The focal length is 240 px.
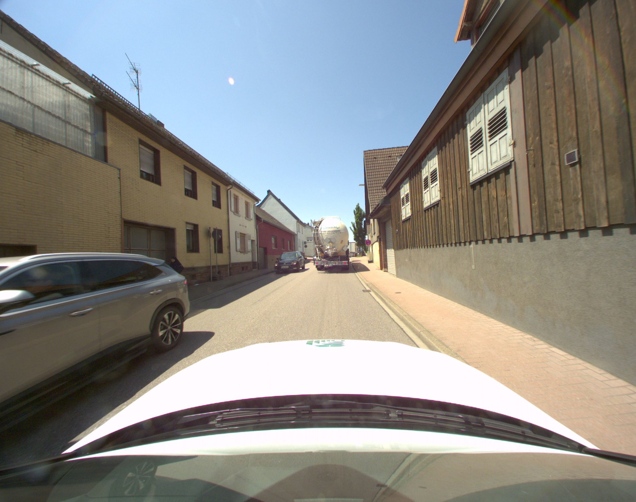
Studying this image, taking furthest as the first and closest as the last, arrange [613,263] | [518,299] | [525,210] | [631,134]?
[518,299] > [525,210] > [613,263] > [631,134]

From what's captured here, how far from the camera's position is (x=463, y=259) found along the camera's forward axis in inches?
200

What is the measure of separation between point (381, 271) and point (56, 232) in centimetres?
1417

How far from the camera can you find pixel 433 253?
22.1 feet

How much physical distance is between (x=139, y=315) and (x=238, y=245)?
1440 centimetres

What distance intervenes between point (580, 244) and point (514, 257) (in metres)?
1.01

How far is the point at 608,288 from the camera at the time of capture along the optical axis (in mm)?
2395

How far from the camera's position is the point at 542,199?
3039mm

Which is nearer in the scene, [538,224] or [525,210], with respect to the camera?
[538,224]

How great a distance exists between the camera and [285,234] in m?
33.1

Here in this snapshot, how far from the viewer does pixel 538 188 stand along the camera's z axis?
3.07 meters

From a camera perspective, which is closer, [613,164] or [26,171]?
[613,164]

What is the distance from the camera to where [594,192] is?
2434 mm

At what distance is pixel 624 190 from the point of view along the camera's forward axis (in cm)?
217

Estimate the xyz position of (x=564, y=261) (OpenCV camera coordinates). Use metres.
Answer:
(2.88, 0.14, 2.83)

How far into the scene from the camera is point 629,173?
2.15m

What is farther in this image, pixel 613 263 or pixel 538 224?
pixel 538 224

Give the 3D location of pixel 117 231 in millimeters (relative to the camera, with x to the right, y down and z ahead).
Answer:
(-6469, -567, 7501)

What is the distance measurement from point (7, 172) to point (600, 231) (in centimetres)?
994

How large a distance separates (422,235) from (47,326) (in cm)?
779

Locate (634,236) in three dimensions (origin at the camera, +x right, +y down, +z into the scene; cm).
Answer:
(282, -12, 216)

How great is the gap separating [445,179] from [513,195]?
7.72 feet

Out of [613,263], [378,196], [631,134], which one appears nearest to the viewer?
[631,134]
